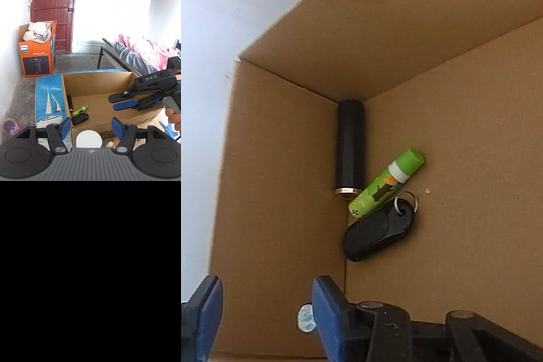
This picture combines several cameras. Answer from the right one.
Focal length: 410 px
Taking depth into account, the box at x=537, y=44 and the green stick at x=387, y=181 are 13.8cm apart.
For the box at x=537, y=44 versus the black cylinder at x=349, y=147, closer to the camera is the box.
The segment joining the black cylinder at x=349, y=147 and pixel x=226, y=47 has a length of 84.8cm.
